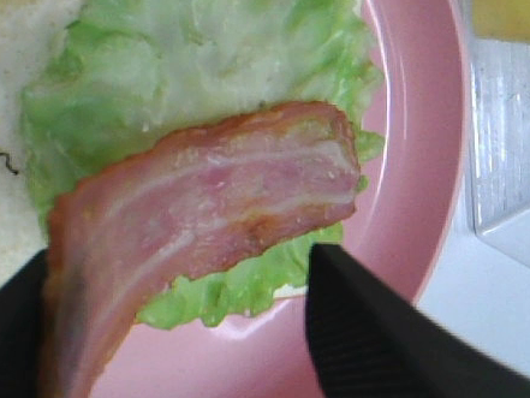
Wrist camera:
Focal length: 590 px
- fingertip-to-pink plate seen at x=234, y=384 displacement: 1.9 cm to the right, then 8.9 cm down, then 6.7 cm forward.
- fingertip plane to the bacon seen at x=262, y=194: 5.3 cm.
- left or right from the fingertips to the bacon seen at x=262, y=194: Right.
